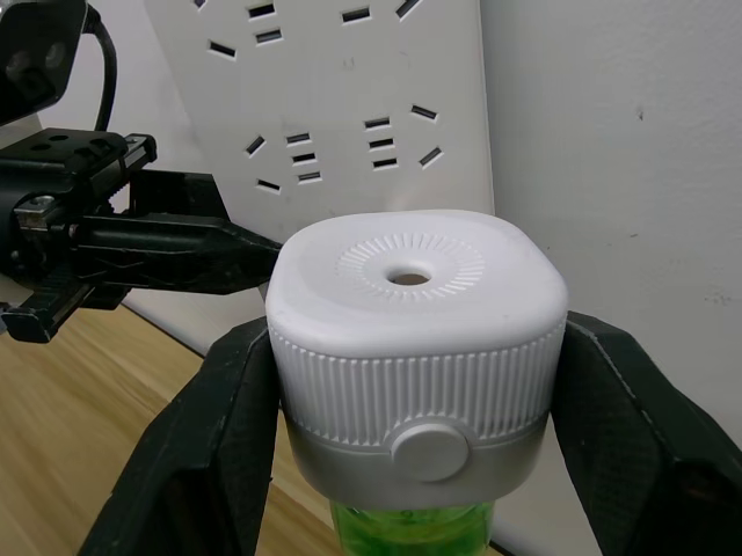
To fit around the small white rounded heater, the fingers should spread 2 in.
